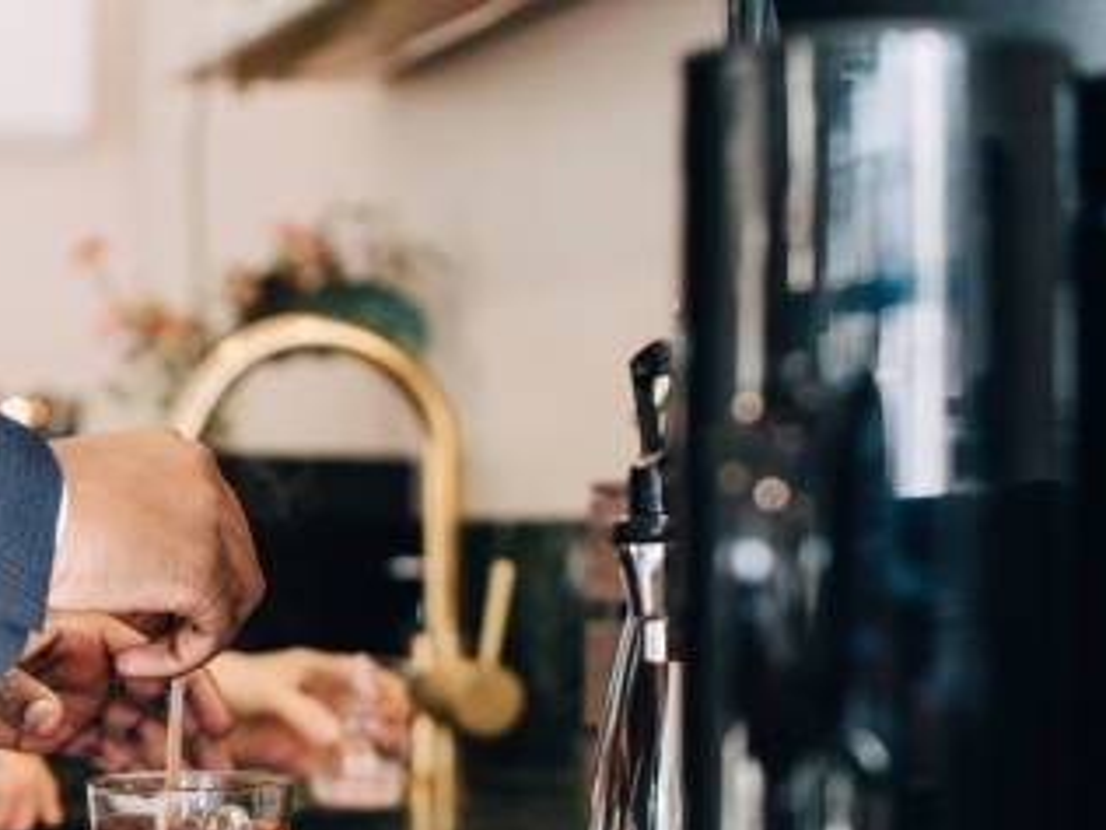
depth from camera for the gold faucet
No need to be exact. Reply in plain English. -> The camera is separated from the gold faucet by 2.2 m.
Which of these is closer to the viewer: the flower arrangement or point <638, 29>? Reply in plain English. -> Of the flower arrangement and point <638, 29>, nearest the camera position is point <638, 29>.
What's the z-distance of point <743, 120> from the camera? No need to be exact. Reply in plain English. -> Point <743, 120> lies at roughly 1.2 m from the camera.
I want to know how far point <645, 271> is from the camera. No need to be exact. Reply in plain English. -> The distance between the lens and point <645, 271> is 2.6 m.
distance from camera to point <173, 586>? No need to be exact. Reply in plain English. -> Relative to the camera, point <173, 586> sits at a depth of 1.5 m.
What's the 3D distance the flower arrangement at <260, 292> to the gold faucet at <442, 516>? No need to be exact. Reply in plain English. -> The distance of the flower arrangement at <260, 292> from the gold faucet at <442, 516> is about 1.0 m.
